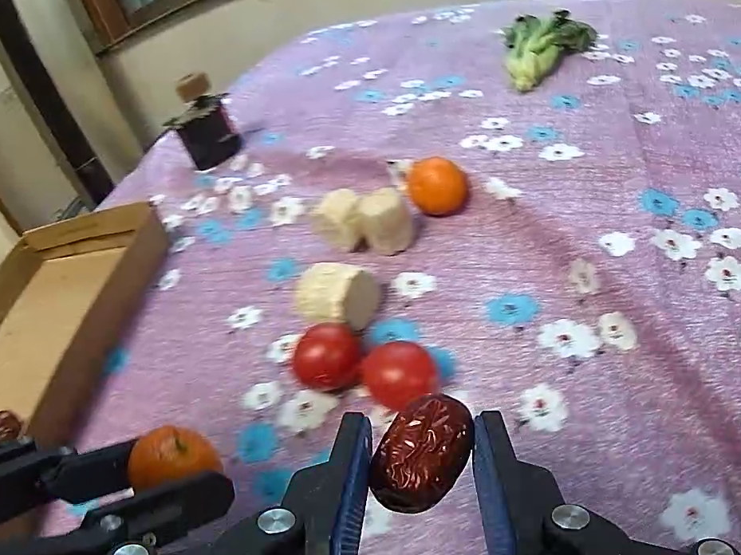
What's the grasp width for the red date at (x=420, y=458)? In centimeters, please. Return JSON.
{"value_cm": 2.0}
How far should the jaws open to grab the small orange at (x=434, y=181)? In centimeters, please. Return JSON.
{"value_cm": 3.4}
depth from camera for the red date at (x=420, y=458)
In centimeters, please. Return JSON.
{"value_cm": 11.0}
